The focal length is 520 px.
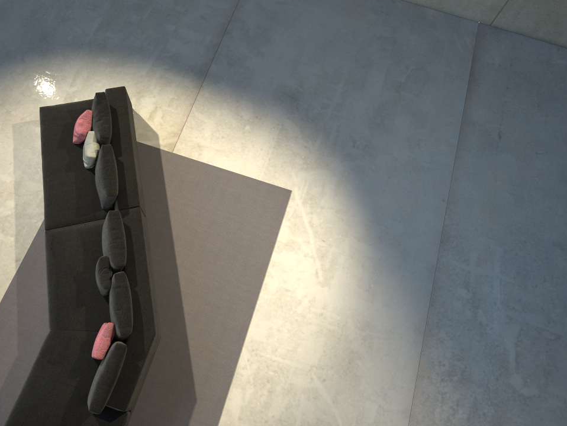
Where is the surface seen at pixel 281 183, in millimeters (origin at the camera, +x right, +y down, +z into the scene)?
(-26, -370, 6462)

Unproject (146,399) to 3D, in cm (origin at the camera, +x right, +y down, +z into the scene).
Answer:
(-141, 189, 565)

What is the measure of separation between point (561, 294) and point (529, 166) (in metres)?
1.63

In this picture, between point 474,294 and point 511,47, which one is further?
point 511,47

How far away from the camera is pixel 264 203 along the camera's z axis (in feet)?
20.9

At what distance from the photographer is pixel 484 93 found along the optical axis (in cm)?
709

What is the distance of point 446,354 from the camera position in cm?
603

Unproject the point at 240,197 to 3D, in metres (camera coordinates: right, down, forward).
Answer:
(-0.52, -0.19, 6.35)

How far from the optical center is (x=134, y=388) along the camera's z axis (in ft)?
16.9

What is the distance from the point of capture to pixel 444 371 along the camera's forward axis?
598cm

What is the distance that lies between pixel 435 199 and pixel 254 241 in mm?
2338

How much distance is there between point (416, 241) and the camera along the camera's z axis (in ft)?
20.9

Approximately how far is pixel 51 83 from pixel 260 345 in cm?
421

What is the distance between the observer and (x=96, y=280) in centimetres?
534

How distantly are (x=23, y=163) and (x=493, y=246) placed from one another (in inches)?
228

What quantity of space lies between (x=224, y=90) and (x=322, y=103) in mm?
1327

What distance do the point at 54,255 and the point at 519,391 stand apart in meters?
5.23

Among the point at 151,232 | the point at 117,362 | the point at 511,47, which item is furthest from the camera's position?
the point at 511,47

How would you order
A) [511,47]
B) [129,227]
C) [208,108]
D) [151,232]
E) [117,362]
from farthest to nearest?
[511,47] > [208,108] > [151,232] > [129,227] > [117,362]

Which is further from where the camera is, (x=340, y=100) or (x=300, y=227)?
(x=340, y=100)

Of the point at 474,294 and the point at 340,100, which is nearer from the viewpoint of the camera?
the point at 474,294

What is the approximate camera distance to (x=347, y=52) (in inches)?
280

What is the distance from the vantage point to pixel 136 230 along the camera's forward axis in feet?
18.3
